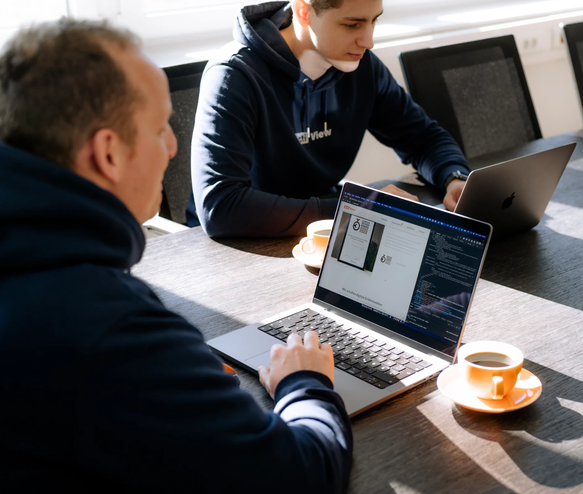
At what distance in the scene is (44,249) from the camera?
561 mm

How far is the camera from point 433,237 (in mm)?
947

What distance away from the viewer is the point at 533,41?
10.7 ft

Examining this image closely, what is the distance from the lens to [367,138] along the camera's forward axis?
3.04 meters

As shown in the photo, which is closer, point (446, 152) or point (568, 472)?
point (568, 472)

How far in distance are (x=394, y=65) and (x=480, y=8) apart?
968 mm

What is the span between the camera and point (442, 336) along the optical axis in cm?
93

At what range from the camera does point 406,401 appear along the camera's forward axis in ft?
2.79

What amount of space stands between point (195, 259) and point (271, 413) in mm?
661

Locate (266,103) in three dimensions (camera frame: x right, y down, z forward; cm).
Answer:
(-6, -37, 166)

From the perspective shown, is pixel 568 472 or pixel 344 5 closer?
pixel 568 472

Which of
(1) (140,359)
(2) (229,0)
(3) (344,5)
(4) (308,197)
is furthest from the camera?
(2) (229,0)

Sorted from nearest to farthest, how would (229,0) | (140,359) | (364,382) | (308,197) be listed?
(140,359) < (364,382) < (308,197) < (229,0)

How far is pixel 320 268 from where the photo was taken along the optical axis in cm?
117

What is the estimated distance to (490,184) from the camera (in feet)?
3.87

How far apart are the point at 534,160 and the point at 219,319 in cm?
68

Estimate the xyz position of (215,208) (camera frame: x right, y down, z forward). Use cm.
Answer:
(-16, -8, 140)

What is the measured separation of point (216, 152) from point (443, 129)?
0.80m

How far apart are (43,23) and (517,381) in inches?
27.8

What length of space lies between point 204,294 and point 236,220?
28 cm

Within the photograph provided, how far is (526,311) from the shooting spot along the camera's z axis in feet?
3.50

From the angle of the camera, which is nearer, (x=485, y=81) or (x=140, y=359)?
(x=140, y=359)

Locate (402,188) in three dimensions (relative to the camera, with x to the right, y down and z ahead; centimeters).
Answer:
(29, -15, 170)
